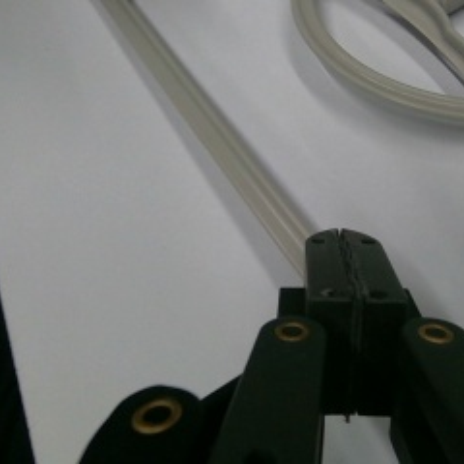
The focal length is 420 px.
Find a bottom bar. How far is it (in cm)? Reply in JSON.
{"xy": [217, 136], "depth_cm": 16.8}
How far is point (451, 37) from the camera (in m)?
0.168
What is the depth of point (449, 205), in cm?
13.7
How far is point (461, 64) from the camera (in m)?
0.164
